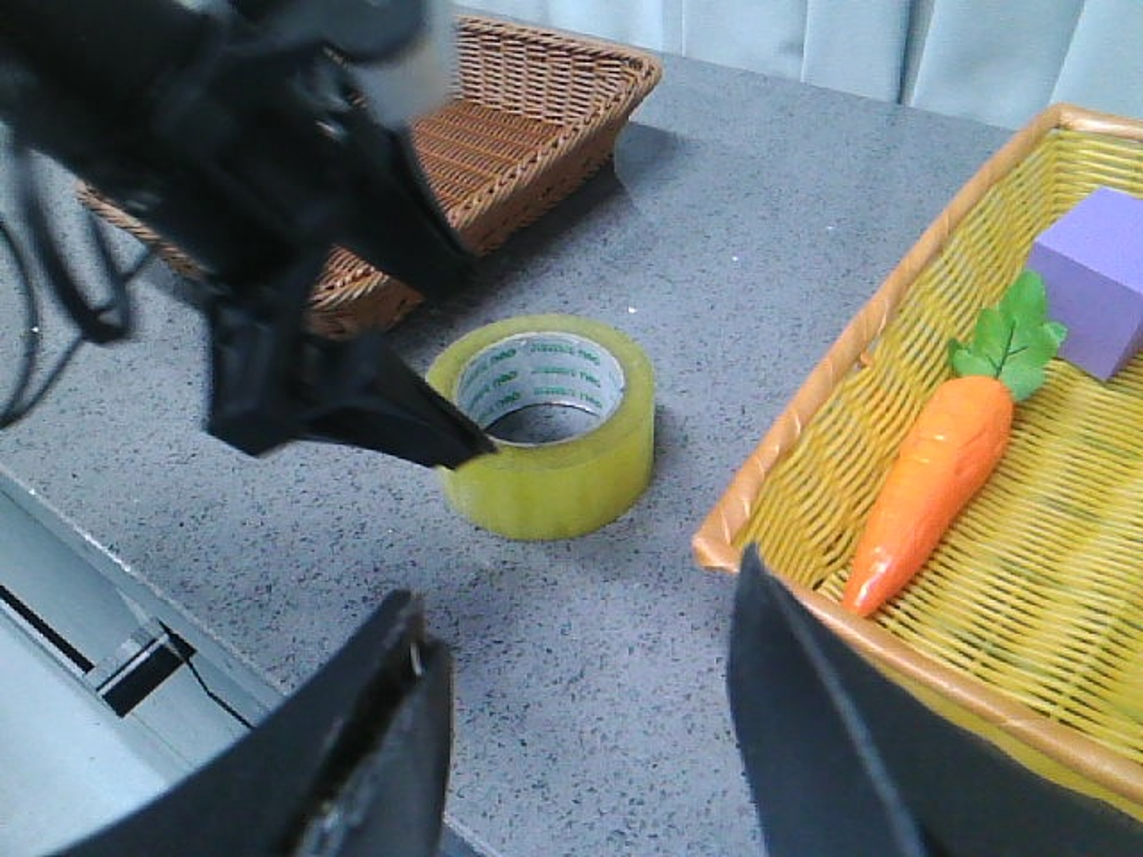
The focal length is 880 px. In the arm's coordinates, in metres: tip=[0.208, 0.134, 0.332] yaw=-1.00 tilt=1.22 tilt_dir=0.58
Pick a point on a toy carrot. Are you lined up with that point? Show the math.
Toy carrot: pixel (954, 445)
Spot straight below the gripper: below the picture
Gap right in the picture ≈ 0.153 m
Gap up in the picture ≈ 0.209 m
Picture right, in the arm's axes = (cos(yaw), sin(yaw)) = (cos(-1.00), sin(-1.00)) = (0.540, -0.841)
Picture up, in the arm's axes = (-sin(yaw), cos(yaw)) = (0.841, 0.540)
Move = gap right × picture right + gap up × picture up = 0.153 × (0.540, -0.841) + 0.209 × (0.841, 0.540) = (0.258, -0.016) m
Target = tip + move = (0.208, 0.134) + (0.258, -0.016) = (0.466, 0.118) m
Distance to move = √(0.258² + (-0.016)²) = 0.258 m
Lined up (within 0.02 m)? 0.258 ≥ 0.02, so no
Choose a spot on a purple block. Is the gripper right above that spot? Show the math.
Purple block: pixel (1090, 257)
Spot straight below the gripper: below the picture
Gap right in the picture ≈ 0.236 m
Gap up in the picture ≈ 0.294 m
Picture right, in the arm's axes = (cos(yaw), sin(yaw)) = (cos(-1.00), sin(-1.00)) = (0.540, -0.841)
Picture up, in the arm's axes = (-sin(yaw), cos(yaw)) = (0.841, 0.540)
Move = gap right × picture right + gap up × picture up = 0.236 × (0.540, -0.841) + 0.294 × (0.841, 0.540) = (0.375, -0.040) m
Target = tip + move = (0.208, 0.134) + (0.375, -0.040) = (0.583, 0.094) m
Distance to move = √(0.375² + (-0.040)²) = 0.377 m
Lined up (within 0.02 m)? 0.377 ≥ 0.02, so no
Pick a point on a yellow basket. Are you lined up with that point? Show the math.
Yellow basket: pixel (1013, 634)
Spot straight below the gripper: below the picture
Gap right in the picture ≈ 0.160 m
Gap up in the picture ≈ 0.138 m
Picture right, in the arm's axes = (cos(yaw), sin(yaw)) = (cos(-1.00), sin(-1.00)) = (0.540, -0.841)
Picture up, in the arm's axes = (-sin(yaw), cos(yaw)) = (0.841, 0.540)
Move = gap right × picture right + gap up × picture up = 0.160 × (0.540, -0.841) + 0.138 × (0.841, 0.540) = (0.202, -0.060) m
Target = tip + move = (0.208, 0.134) + (0.202, -0.060) = (0.410, 0.074) m
Distance to move = √(0.202² + (-0.060)²) = 0.211 m
Lined up (within 0.02 m)? 0.211 ≥ 0.02, so no
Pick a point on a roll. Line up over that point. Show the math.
Roll: pixel (558, 490)
Spot straight below the gripper: below the picture
Gap right in the picture ≈ -0.018 m
Gap up in the picture ≈ 0.201 m
Picture right, in the arm's axes = (cos(yaw), sin(yaw)) = (cos(-1.00), sin(-1.00)) = (0.540, -0.841)
Picture up, in the arm's axes = (-sin(yaw), cos(yaw)) = (0.841, 0.540)
Move = gap right × picture right + gap up × picture up = -0.018 × (0.540, -0.841) + 0.201 × (0.841, 0.540) = (0.159, 0.124) m
Target = tip + move = (0.208, 0.134) + (0.159, 0.124) = (0.367, 0.258) m
Distance to move = √(0.159² + 0.124²) = 0.202 m
Lined up before moving (within 0.02 m)? 0.202 ≥ 0.02, so no
